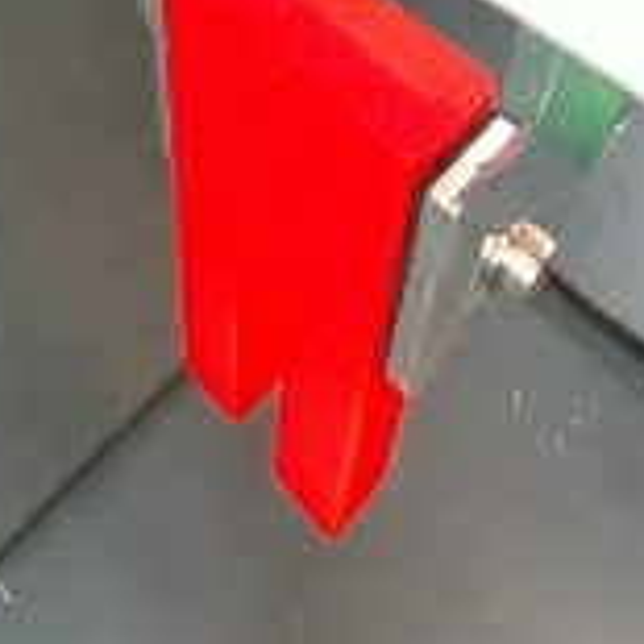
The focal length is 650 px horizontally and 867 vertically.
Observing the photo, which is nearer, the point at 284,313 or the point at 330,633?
the point at 284,313

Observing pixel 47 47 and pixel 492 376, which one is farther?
pixel 492 376

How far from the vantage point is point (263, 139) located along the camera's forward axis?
0.427ft

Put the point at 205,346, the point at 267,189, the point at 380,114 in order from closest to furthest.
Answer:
the point at 380,114 < the point at 267,189 < the point at 205,346

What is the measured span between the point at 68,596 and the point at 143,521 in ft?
0.113

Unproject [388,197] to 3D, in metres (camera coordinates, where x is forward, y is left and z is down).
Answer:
(0.113, -0.011, -0.016)

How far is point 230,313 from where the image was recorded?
6.59 inches

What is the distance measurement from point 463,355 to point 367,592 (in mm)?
98

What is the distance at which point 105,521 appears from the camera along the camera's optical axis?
245mm

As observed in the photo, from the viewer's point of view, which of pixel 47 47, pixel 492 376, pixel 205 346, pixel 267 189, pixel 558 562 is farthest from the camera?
pixel 492 376

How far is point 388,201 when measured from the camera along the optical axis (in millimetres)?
113

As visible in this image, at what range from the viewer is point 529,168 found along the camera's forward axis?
0.329 ft

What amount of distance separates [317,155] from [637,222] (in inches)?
9.13

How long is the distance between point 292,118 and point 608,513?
8.31 inches

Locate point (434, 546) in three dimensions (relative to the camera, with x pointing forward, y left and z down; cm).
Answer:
(25.7, -4.3, 6.6)

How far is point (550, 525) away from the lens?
26.6 cm

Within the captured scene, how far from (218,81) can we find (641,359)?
0.816 ft

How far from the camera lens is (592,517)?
0.887 feet

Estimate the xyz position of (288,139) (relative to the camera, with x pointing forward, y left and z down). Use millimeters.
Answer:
(125, 7, -26)

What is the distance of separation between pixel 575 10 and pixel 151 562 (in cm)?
21.2

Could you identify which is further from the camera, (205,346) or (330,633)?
(330,633)

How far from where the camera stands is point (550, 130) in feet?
0.319

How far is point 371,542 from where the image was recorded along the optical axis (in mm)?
254
